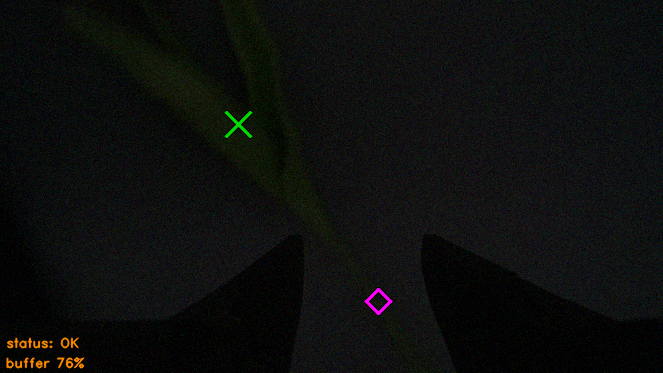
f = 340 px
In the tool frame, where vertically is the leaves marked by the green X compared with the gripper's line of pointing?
Up by 1.3 inches
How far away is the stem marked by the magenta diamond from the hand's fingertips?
3.7 inches
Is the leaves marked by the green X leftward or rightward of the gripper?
Left
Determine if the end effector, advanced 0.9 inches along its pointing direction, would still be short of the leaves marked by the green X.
Yes
